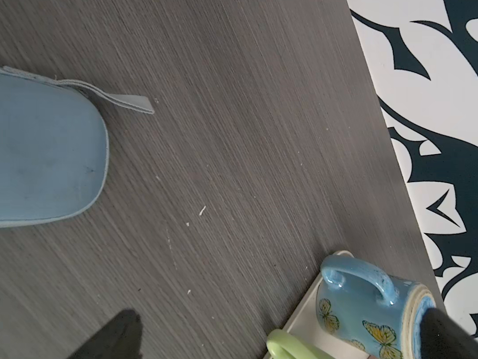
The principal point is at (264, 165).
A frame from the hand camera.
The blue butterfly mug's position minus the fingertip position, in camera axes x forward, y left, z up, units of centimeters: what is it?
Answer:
(23.1, -10.3, -10.2)
